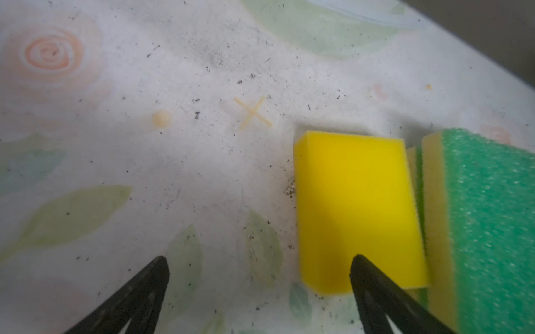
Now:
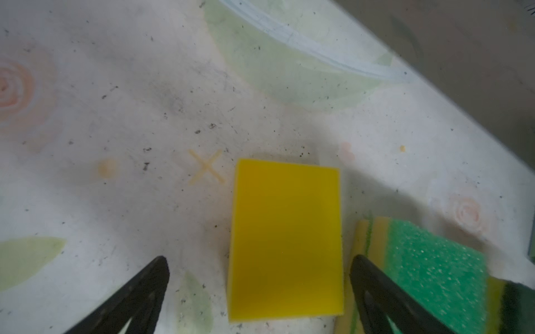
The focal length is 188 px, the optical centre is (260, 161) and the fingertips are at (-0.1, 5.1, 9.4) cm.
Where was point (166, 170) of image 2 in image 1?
[216, 118]
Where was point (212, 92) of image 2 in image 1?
[247, 46]
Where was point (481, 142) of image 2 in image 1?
[499, 77]
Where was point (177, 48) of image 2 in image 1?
[209, 9]
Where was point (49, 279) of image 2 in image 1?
[121, 224]
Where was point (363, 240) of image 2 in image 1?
[413, 165]
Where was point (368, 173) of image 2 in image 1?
[402, 111]
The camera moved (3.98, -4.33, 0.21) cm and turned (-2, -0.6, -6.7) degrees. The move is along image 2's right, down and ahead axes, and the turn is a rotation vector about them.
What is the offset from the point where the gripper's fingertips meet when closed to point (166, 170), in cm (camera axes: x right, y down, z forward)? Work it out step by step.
Same point in image 1: (216, 118)
Lens distortion: small
Without the rotation = (216, 118) rotated by (2, 0.6, 6.7) degrees = (223, 106)
Shift in y = 106 - 170 = -64 px
Pixels from centre = 106 - 161 = -55 px
Depth = (focal length · move down - pixels from centre · move ahead) / shift = (188 · (-4.33) - (-55) · 0.21) / (-64) = (-814.04 - (-11.55)) / (-64) = -802.49 / (-64) = 12.5 cm
Right of the camera = (x - centre x) · depth / focal length = (166 - 260) · 12.5 / 188 = -6.2 cm
Down from the camera = (y - centre y) · depth / focal length = (170 - 161) · 12.5 / 188 = 0.6 cm
Offset = (right, down, depth) - fingertips = (-6.2, 0.6, 12.5) - (-0.1, 5.1, 9.4) = (-6.1, -4.5, 3.1) cm
If I closed now, would that point be between the fingertips? no
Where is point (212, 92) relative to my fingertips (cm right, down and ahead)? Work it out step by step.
Same point in image 1: (247, 46)
Lens distortion: small
Without the rotation = (247, 46) rotated by (2, 0.6, 6.7) degrees = (263, 36)
Shift in y = 36 - 92 = -56 px
Pixels from centre = 36 - 161 = -125 px
Depth = (focal length · move down - pixels from centre · move ahead) / shift = (188 · (-4.33) - (-125) · 0.21) / (-56) = (-814.04 - (-26.25)) / (-56) = -787.79 / (-56) = 14.1 cm
Right of the camera ≈ -3.6 cm
Down from the camera ≈ -4.8 cm
Offset = (right, down, depth) - fingertips = (-3.6, -4.8, 14.1) - (-0.1, 5.1, 9.4) = (-3.5, -9.9, 4.7) cm
If I closed now, would that point be between the fingertips? no
